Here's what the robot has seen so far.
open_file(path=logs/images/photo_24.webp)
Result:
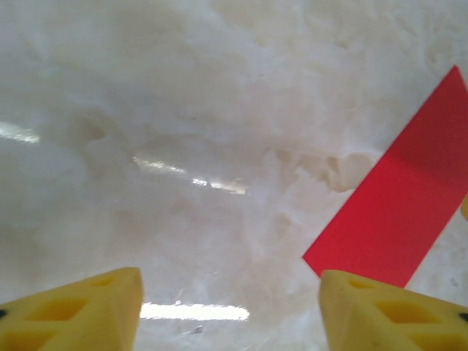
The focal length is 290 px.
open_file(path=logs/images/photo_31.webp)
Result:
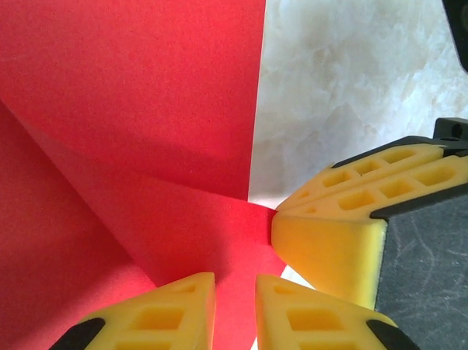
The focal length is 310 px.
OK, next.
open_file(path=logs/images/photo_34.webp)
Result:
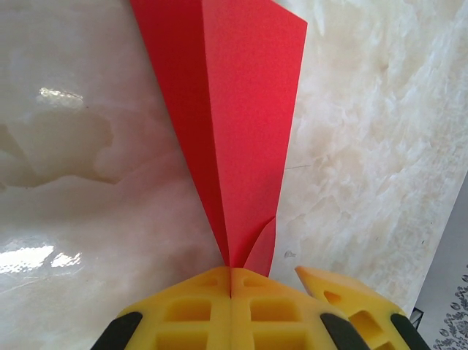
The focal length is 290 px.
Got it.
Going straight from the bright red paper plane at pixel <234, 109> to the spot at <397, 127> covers 20 centimeters.
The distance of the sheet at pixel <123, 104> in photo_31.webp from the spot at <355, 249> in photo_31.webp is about 8 centimeters.
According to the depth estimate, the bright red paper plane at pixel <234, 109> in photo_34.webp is 12 centimeters from the camera.
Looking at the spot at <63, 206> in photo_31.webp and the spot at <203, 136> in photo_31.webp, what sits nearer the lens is the spot at <63, 206> in photo_31.webp.
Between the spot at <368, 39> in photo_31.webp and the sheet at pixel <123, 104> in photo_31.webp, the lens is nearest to the sheet at pixel <123, 104> in photo_31.webp.
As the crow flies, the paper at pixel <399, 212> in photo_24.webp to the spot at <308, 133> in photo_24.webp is 10 centimeters.
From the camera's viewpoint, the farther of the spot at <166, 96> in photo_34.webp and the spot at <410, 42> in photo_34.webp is the spot at <410, 42> in photo_34.webp.
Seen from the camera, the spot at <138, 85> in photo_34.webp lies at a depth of 11 centimeters.
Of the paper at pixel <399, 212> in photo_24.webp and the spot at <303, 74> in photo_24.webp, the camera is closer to the spot at <303, 74> in photo_24.webp.
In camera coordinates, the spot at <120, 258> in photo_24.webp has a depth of 13 centimeters.
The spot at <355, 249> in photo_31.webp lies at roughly 8 centimeters from the camera.
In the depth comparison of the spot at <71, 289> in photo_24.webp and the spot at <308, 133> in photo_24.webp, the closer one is the spot at <71, 289> in photo_24.webp.
